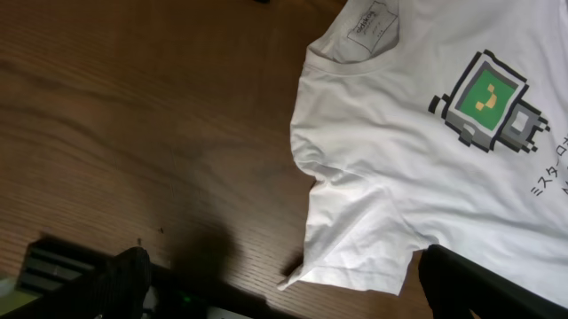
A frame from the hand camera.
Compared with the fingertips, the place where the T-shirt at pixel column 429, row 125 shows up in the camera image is higher.
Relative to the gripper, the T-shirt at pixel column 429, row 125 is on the right.
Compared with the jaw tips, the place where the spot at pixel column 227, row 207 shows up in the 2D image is higher.
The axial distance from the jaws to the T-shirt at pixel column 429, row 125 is 262 millimeters.
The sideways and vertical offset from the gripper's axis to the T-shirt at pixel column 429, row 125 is 175 millimeters to the right and 45 millimeters down.
